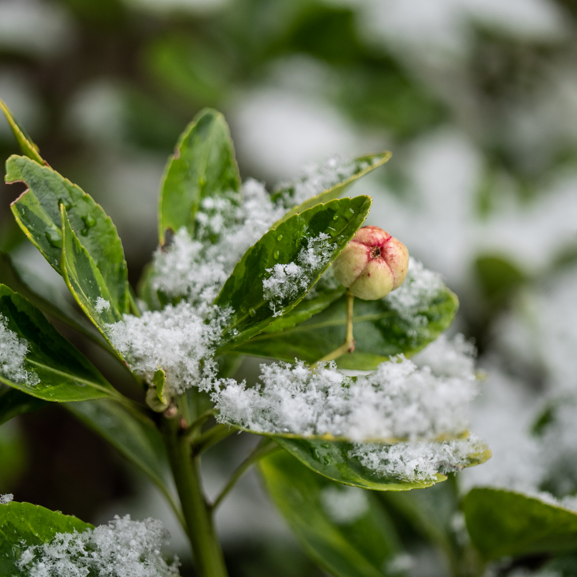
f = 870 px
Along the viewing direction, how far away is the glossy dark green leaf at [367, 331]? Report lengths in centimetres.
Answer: 11.6 centimetres
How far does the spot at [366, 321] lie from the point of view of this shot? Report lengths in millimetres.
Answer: 117 millimetres
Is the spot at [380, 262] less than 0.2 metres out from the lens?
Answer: yep
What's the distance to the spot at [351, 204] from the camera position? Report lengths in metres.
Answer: 0.097 metres
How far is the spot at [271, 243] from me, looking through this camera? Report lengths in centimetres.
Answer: 10.0 centimetres
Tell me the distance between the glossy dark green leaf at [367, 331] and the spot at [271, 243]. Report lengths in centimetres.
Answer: 2.3 centimetres
